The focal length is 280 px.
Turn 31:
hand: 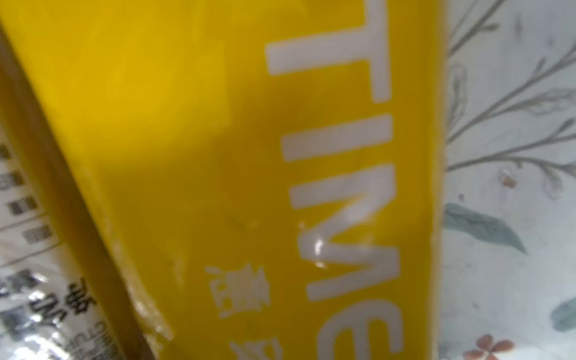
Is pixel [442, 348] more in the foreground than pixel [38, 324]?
no
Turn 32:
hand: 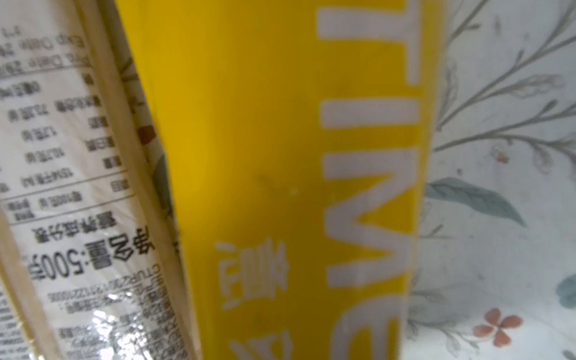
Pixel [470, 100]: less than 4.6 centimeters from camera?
no
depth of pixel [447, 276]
9.3 centimeters
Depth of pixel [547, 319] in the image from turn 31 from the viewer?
8.3 centimeters
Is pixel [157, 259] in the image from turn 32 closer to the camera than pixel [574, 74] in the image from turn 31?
no
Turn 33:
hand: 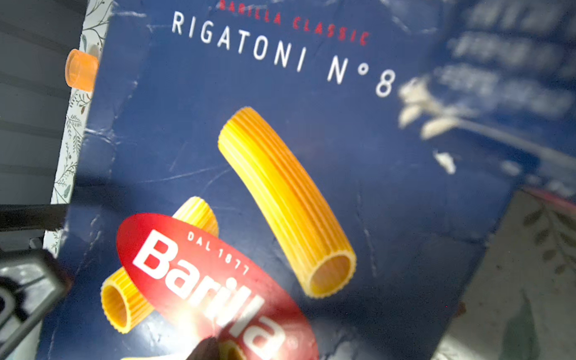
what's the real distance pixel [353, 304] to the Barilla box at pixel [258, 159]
4.5 centimeters
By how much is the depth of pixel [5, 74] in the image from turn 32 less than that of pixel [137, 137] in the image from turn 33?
2.8 centimeters
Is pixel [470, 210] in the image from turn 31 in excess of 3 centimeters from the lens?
yes
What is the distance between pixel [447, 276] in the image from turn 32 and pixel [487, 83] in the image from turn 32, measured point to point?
5.9 centimeters
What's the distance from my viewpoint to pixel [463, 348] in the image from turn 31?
8.9 centimeters
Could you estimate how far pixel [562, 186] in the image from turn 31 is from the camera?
7.1 centimeters
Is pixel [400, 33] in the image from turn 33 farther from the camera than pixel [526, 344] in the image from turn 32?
no
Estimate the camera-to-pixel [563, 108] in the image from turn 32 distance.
7.8 centimeters
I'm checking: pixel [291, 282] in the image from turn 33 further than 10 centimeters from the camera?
no
